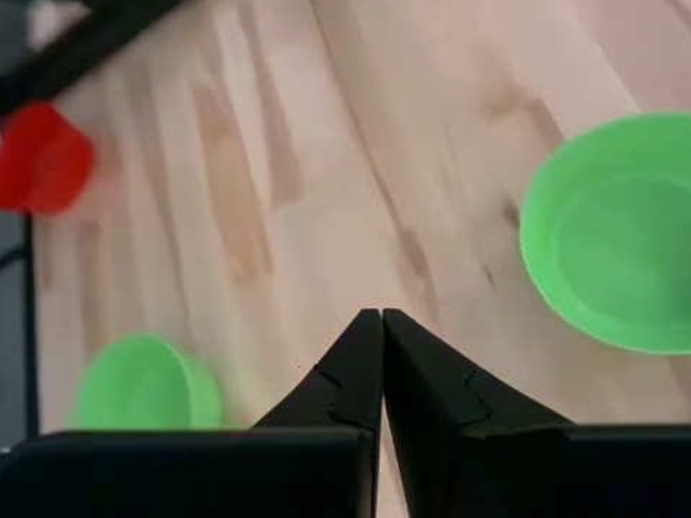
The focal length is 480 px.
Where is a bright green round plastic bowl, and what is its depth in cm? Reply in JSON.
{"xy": [667, 213], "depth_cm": 25.8}
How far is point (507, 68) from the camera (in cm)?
32.1
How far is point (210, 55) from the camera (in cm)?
45.7
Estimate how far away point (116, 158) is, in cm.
48.1
